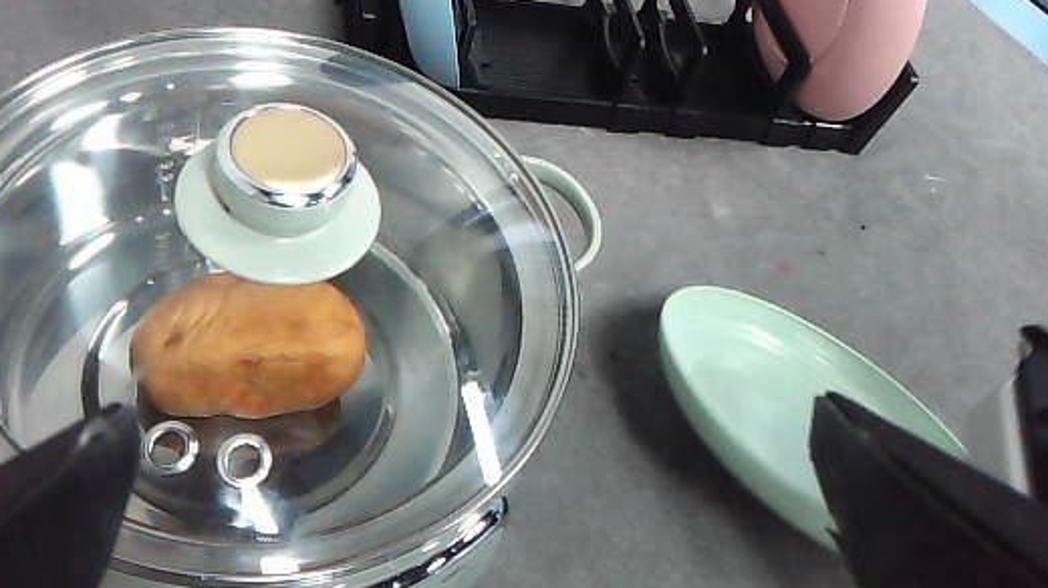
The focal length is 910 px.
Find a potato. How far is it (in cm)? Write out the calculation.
Pixel: (226, 345)
Endpoints: (131, 343), (365, 350)
Size in the image = √((365 - 131)² + (350 - 343)²) = 234 px
Real size ≈ 9.3 cm
Depth = focal length · real size / size in the image = 910 · 9.3 / 234 = 36.2 cm
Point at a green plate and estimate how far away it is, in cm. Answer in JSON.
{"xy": [746, 365], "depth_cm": 53.5}
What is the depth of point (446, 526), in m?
0.303
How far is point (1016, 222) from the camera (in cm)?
71.9
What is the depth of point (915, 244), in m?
0.670
